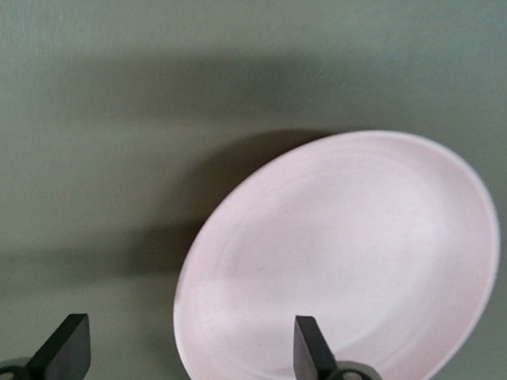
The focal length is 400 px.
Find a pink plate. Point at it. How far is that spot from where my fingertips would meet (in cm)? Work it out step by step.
Where the fingertips would meet: pixel (190, 343), depth ~ 16.4 cm
Pink plate: pixel (365, 231), depth ~ 24.9 cm
Forward = object depth - fingertip depth = 24.9 - 16.4 = 8.5 cm
Right of the fingertips ~ 10.3 cm
Down from the fingertips ~ -3.8 cm
Distance = sqrt(forward**2 + right**2 + down**2) = sqrt(8.5**2 + 10.3**2 + (-3.8)**2) = 13.9 cm
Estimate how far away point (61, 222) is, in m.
0.215
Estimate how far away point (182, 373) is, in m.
0.262
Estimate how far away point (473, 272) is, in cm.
25.2
